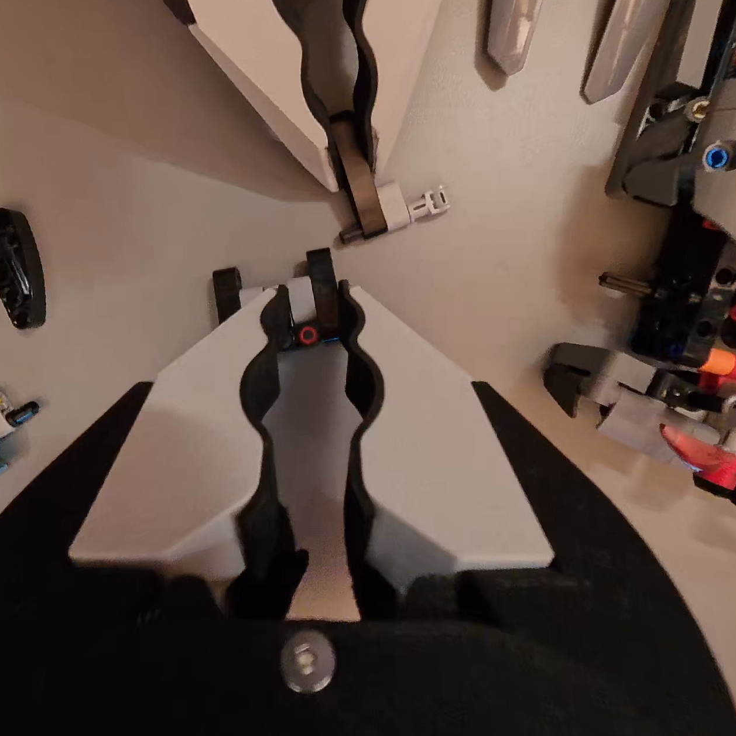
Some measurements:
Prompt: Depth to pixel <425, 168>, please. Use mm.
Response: Roughly 160 millimetres from the viewpoint.

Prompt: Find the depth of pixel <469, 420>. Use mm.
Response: I'd say 89 millimetres.

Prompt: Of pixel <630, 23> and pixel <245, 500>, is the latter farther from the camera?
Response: no

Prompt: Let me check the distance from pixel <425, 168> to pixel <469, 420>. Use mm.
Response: About 106 millimetres.

